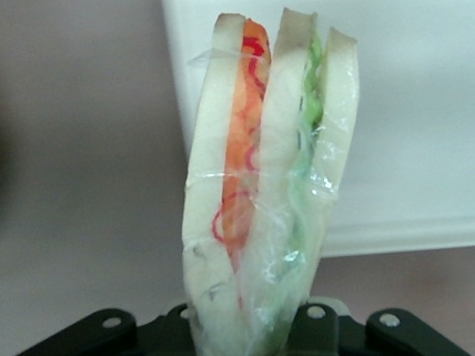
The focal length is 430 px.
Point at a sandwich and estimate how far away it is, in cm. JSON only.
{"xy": [265, 202], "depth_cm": 12.2}
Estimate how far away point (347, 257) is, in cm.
33.4
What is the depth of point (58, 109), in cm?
26.7
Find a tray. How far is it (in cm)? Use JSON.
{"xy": [404, 1], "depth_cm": 25.7}
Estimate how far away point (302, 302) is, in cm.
11.7
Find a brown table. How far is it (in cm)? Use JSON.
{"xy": [50, 90], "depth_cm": 26.2}
